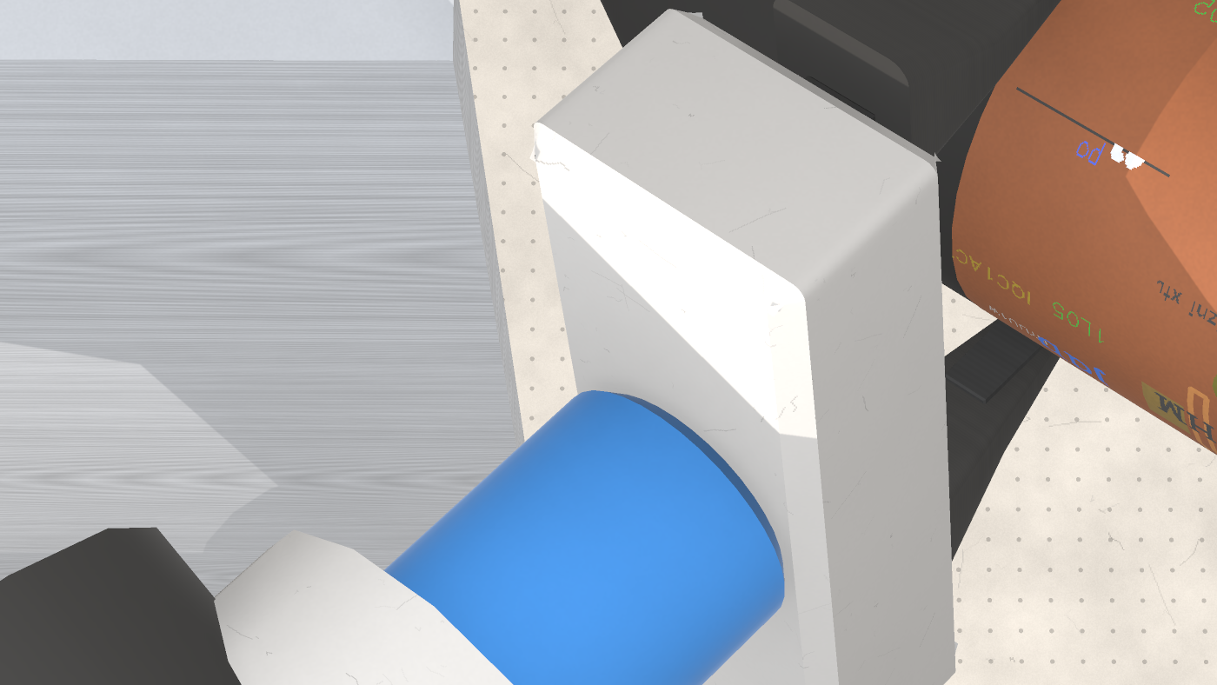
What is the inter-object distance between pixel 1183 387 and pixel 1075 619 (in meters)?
1.235

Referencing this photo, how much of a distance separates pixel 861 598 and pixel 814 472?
0.045m

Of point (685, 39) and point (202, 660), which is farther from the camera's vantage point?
point (685, 39)

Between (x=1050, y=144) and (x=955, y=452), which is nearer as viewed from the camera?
(x=1050, y=144)

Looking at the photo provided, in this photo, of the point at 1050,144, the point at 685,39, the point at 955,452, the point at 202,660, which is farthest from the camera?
the point at 955,452

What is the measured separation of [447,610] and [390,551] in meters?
0.843

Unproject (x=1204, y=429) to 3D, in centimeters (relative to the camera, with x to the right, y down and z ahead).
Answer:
(10.1, 1.5, 55.6)

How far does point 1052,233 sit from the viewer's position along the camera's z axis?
554mm

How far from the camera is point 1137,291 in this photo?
1.792 feet

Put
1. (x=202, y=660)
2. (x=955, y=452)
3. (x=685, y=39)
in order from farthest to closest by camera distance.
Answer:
1. (x=955, y=452)
2. (x=685, y=39)
3. (x=202, y=660)

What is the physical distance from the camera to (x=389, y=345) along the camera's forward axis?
3.064 ft

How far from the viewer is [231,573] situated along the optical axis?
4.642 ft

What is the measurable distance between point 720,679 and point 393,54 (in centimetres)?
14.9

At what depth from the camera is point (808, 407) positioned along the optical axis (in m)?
0.502

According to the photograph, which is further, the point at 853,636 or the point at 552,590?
the point at 853,636

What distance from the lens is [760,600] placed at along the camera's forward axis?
0.531 meters

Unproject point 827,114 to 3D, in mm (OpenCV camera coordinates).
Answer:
(33, -35, 501)

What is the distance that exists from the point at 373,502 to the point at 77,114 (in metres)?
0.536

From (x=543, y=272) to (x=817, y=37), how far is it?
1295 mm

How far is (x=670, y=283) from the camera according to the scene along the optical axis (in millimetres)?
501

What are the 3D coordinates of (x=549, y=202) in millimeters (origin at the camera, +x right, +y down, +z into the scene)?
(-9, -22, 513)

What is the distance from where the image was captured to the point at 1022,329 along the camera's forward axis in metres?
0.582

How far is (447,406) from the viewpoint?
3.368 feet
